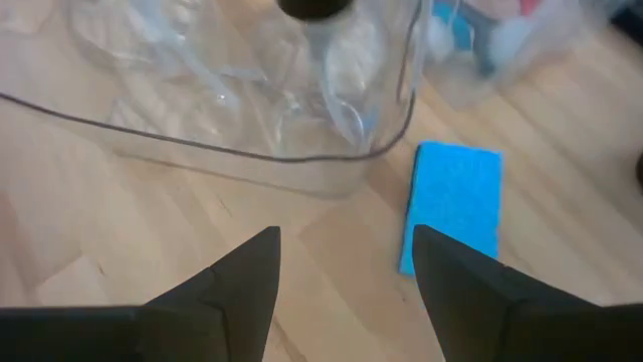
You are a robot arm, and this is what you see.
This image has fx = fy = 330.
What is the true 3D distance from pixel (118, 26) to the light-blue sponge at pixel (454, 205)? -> 34.6cm
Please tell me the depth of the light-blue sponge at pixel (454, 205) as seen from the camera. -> 23.9cm
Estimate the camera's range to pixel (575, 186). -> 25.3cm
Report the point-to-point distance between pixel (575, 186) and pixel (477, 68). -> 12.1cm
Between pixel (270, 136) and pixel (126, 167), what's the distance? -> 12.2cm
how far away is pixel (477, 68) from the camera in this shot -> 27.2cm
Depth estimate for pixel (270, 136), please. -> 27.1cm
